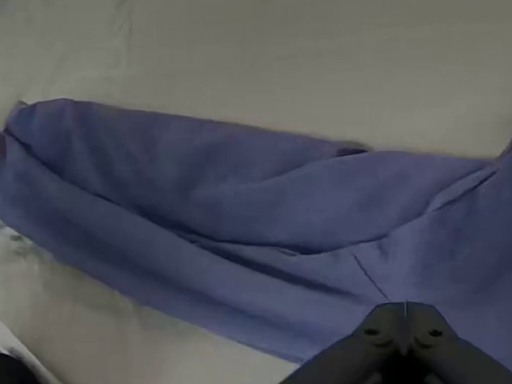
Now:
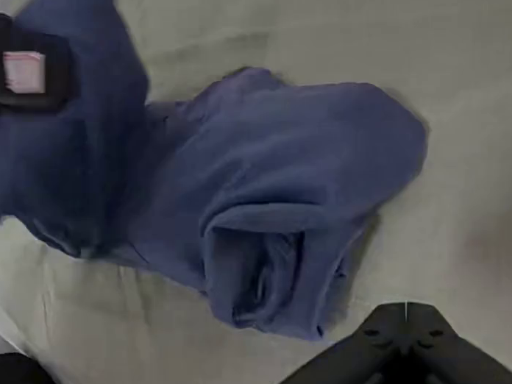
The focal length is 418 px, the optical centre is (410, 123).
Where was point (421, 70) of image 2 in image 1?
[399, 87]
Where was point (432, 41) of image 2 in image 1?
[409, 60]
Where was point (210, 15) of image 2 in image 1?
[197, 29]
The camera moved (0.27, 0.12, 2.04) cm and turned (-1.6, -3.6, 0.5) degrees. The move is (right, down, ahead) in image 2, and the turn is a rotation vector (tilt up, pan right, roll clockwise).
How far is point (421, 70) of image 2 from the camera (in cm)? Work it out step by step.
Same point in image 1: (399, 87)
Lens distortion: small
With the camera's turn undone = (399, 87) rotated by (1.6, 3.6, -0.5) degrees = (425, 75)
Shift in y = 75 − 70 = 5 px, too small to triangulate
Depth ≈ 26.0 cm
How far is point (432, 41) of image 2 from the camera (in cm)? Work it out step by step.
Same point in image 1: (409, 60)
Lens distortion: small
With the camera's turn undone = (409, 60) rotated by (1.6, 3.6, -0.5) degrees = (435, 48)
Shift in y = 48 − 41 = 7 px, too small to triangulate
Depth ≈ 27.1 cm
